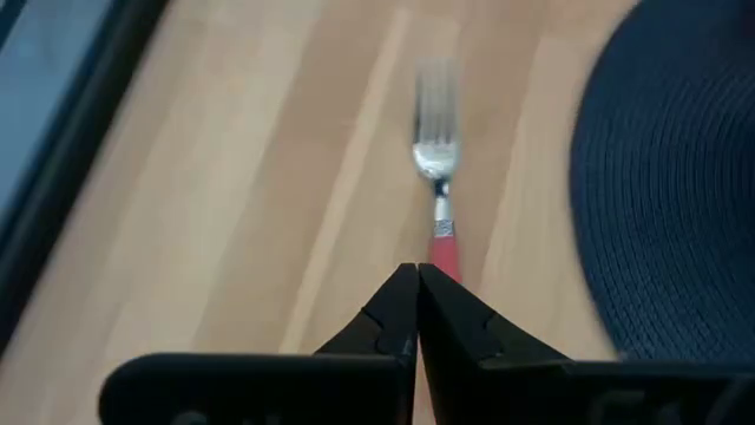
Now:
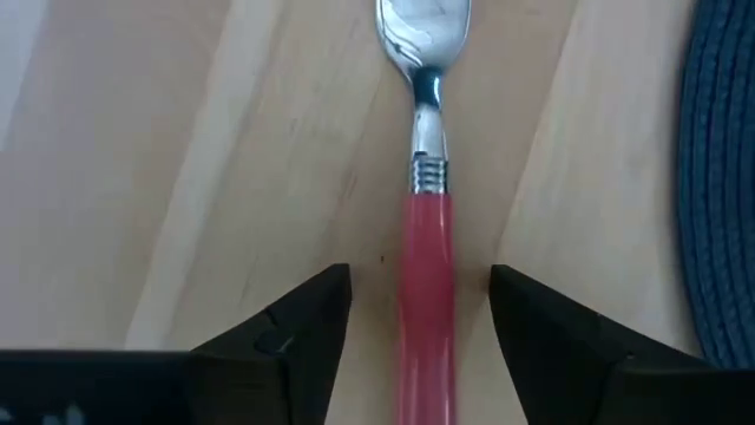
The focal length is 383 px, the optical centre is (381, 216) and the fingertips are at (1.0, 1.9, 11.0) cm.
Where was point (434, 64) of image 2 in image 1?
[444, 177]
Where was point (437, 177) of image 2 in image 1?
[448, 229]
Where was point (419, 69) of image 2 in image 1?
[437, 179]
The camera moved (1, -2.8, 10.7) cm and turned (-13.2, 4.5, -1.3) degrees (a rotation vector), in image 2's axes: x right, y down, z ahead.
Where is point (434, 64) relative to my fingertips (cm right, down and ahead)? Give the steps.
Match in image 1: (444, 177)
Lens distortion: small, but there's too little parallax to triangulate reliably
Depth ≈ 10.7 cm
Right of the camera = (x - centre x) · depth / focal length = (434 - 381) · 10.7 / 383 = 1.5 cm
Down from the camera = (y - centre y) · depth / focal length = (64 - 216) · 10.7 / 383 = -4.2 cm
From the fingertips = (right, down, depth) - fingertips = (1.5, -4.2, 10.7) - (1.0, 1.9, 11.0) = (0.5, -6.1, -0.3) cm
Between the fingers? no
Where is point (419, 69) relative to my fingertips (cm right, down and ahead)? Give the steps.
Match in image 1: (437, 179)
Lens distortion: small, but there's too little parallax to triangulate reliably
Depth ≈ 10.7 cm
Right of the camera = (x - centre x) · depth / focal length = (419 - 381) · 10.7 / 383 = 1.1 cm
Down from the camera = (y - centre y) · depth / focal length = (69 - 216) · 10.7 / 383 = -4.1 cm
From the fingertips = (right, down, depth) - fingertips = (1.1, -4.1, 10.7) - (1.0, 1.9, 11.0) = (0.1, -6.0, -0.3) cm
Between the fingers? no
